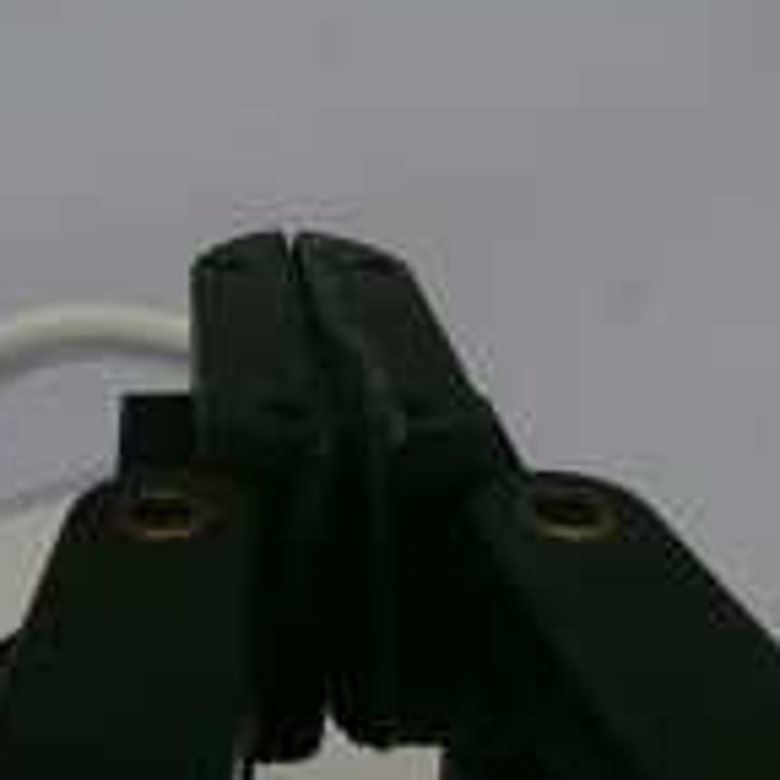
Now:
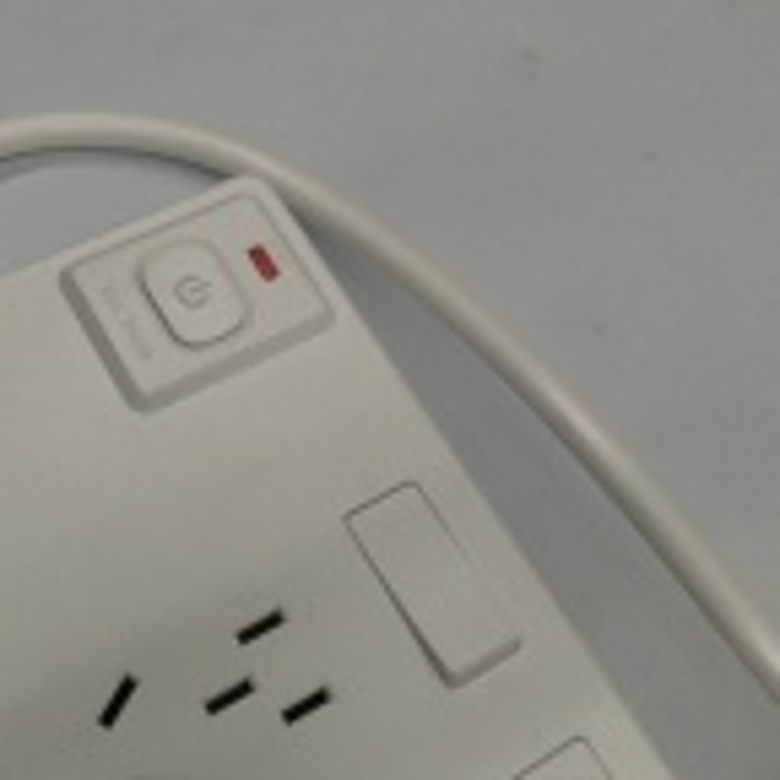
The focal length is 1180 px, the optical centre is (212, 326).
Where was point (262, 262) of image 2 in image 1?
hidden
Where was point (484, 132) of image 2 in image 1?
[565, 376]
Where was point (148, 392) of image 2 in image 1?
hidden
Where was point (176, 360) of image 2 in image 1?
hidden
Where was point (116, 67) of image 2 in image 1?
[171, 252]
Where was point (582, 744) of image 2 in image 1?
out of view
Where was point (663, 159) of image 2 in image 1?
[761, 431]
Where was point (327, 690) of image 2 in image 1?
out of view
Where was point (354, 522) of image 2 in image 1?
out of view
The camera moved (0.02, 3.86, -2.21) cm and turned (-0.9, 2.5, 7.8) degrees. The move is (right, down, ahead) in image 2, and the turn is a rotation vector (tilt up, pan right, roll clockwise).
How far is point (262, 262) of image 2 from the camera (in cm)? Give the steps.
Same point in image 1: hidden, so can't triangulate
Estimated depth ≈ 19.9 cm
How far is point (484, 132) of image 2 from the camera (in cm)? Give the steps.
Same point in image 1: (565, 376)
Lens distortion: small
Corrected for the turn = (565, 376) rotated by (0.9, -2.5, -7.8) degrees = (512, 313)
Shift in y = 313 − 132 = 181 px
Pixels from centre = 313 − 326 = -13 px
Depth = (focal length × move down − pixels from centre × move ahead) ÷ shift = (1180 × 3.86 − (-13) × (-2.21)) ÷ 181 = (4554.8 − 28.73) ÷ 181 = 4526.07 ÷ 181 = 25.0 cm
